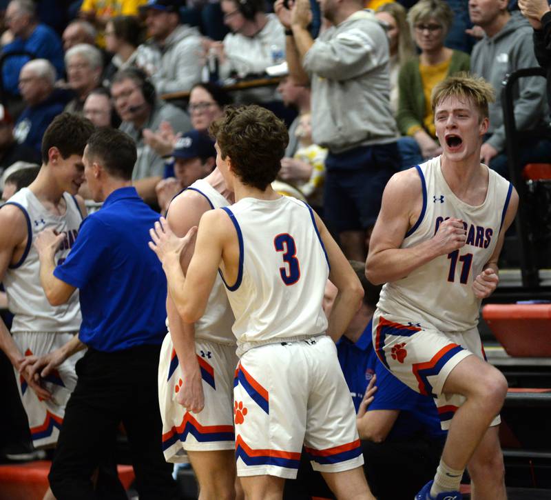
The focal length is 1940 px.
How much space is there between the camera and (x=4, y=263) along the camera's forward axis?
10.7 metres

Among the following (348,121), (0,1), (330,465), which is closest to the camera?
(330,465)

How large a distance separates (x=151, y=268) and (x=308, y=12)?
501 cm

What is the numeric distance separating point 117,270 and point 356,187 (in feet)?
14.0

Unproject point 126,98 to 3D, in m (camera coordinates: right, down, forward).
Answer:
(-1.35, -1.38, 17.66)

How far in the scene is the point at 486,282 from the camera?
861 centimetres

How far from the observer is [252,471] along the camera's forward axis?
7.45 metres

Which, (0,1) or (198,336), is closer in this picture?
(198,336)

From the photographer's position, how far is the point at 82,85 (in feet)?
66.0

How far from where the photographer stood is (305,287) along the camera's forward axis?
25.3 ft

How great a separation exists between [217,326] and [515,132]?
4.11 m

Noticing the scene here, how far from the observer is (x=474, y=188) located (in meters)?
8.98

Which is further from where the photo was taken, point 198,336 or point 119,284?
point 119,284

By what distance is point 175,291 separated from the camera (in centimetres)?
771

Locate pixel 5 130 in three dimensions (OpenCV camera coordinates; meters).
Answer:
(-2.67, -1.18, 19.19)

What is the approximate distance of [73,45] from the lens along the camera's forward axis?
23078 millimetres

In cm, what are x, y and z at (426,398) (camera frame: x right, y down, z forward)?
(77, 75, 987)

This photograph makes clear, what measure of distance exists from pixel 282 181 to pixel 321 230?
6.54 m

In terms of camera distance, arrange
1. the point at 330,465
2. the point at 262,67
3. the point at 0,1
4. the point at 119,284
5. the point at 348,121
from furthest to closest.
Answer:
the point at 0,1
the point at 262,67
the point at 348,121
the point at 119,284
the point at 330,465

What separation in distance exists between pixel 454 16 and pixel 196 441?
896cm

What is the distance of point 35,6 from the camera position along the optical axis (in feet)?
83.9

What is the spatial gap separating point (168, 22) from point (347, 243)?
6.79 m

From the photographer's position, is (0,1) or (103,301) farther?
(0,1)
